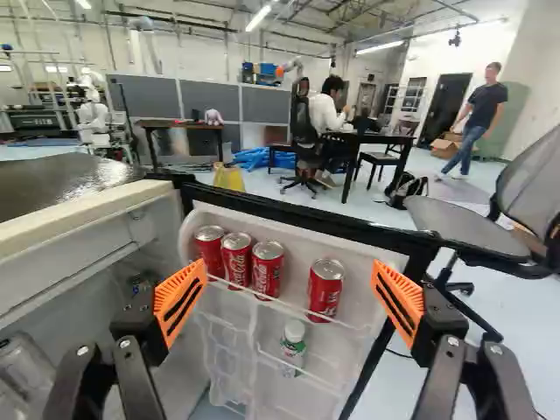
Going straight from the office chair located at column 468, row 229 to the cans located at column 267, row 270 covers 97.5 cm.
In camera coordinates, the office chair located at column 468, row 229 has a depth of 89.1 cm.
Of the white-capped bottle located at column 293, row 347 and the cans located at column 267, row 270, the more remote from the camera is the white-capped bottle.
The distance between the lens and the surface at column 299, row 257 is 37.6 cm.
Depth-wise, of the surface at column 288, row 395 and the surface at column 479, row 277, the nearer is the surface at column 288, row 395.
